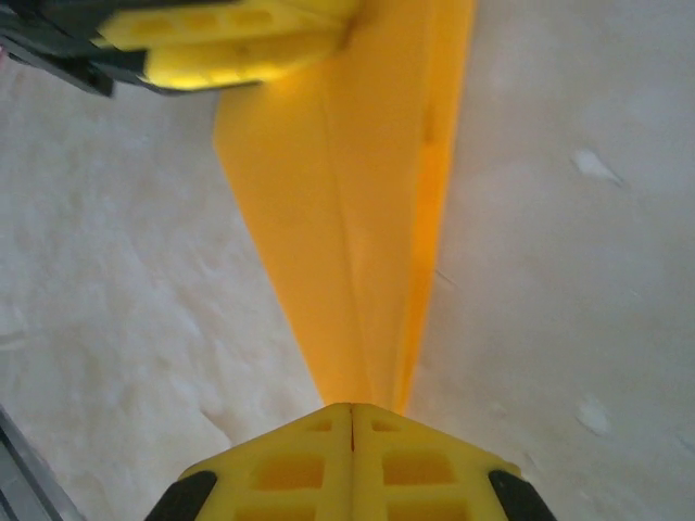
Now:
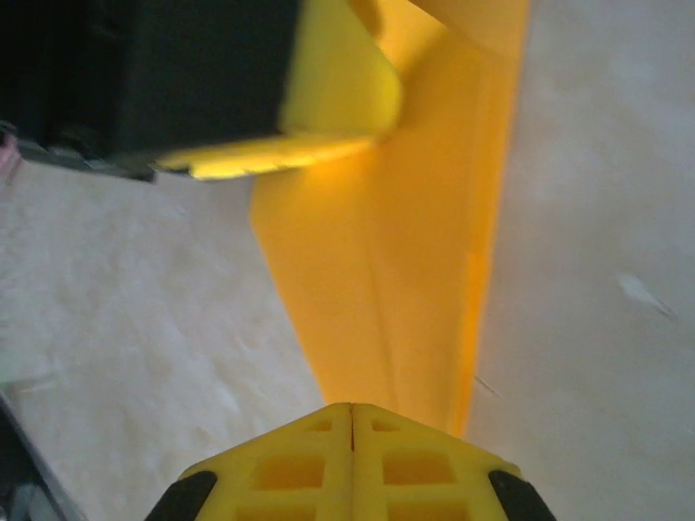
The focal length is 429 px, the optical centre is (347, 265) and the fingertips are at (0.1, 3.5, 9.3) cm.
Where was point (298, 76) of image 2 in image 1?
out of view
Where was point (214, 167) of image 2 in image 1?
[175, 69]
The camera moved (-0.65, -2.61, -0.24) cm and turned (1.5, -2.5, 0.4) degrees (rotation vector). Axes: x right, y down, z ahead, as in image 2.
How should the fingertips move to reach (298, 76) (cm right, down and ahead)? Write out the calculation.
In image 1: out of view, so can't triangulate
Depth by eye ≈ 8.9 cm
Right of the camera = (x − centre x) × depth / focal length = (298 − 347) × 8.9 / 429 = -1.0 cm
Down from the camera = (y − centre y) × depth / focal length = (76 − 265) × 8.9 / 429 = -3.9 cm
From the fingertips = (right, down, depth) − fingertips = (-1.0, -3.9, 8.9) − (0.1, 3.5, 9.3) = (-1.1, -7.4, -0.4) cm
Between the fingers? no
